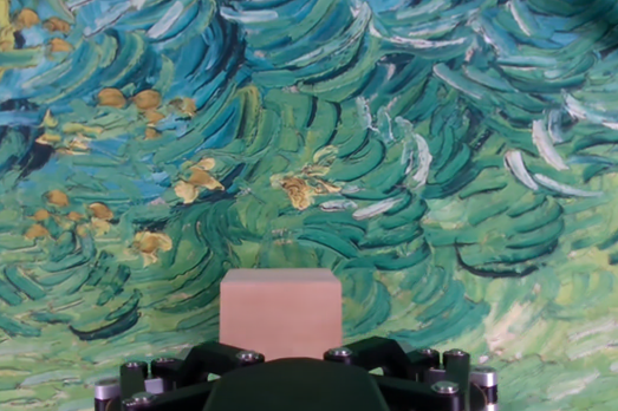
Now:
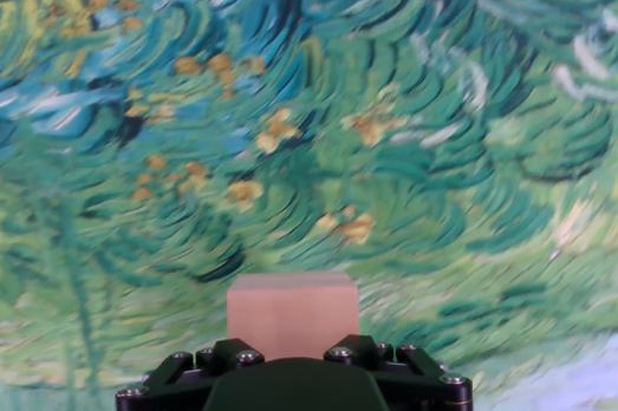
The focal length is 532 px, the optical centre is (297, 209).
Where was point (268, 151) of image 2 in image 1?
[185, 202]
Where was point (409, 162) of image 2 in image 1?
[338, 233]
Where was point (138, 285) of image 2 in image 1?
[14, 333]
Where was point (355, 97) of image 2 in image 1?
[288, 155]
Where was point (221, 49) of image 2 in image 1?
[151, 84]
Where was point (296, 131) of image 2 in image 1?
[219, 183]
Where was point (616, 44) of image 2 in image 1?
[577, 134]
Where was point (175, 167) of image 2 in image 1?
[77, 205]
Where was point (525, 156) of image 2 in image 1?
[463, 244]
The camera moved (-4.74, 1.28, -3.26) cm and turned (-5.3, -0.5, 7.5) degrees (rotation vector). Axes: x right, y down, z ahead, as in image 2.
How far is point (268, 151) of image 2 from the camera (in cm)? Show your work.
Match in image 1: (185, 202)
Lens distortion: small
With the camera's turn undone = (185, 202) rotated by (5.3, 0.5, -7.5) degrees = (186, 167)
Disparity in x = 186 - 268 = -82 px
Pixels from centre = 186 - 297 = -111 px
Depth = (focal length * move right - pixels from centre * move ahead) / disparity = (532 * (-4.74) - (-111) * (-3.26)) / (-82) = (-2521.68 - 361.86) / (-82) = -2883.54 / (-82) = 35.2 cm
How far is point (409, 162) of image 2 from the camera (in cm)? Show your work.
Match in image 1: (338, 233)
Lens distortion: small
With the camera's turn undone = (338, 233) rotated by (5.3, 0.5, -7.5) degrees = (342, 178)
Disparity in x = 342 - 409 = -67 px
Pixels from centre = 342 - 297 = 45 px
Depth = (focal length * move right - pixels from centre * move ahead) / disparity = (532 * (-4.74) - 45 * (-3.26)) / (-67) = (-2521.68 - (-146.7)) / (-67) = -2374.98 / (-67) = 35.4 cm
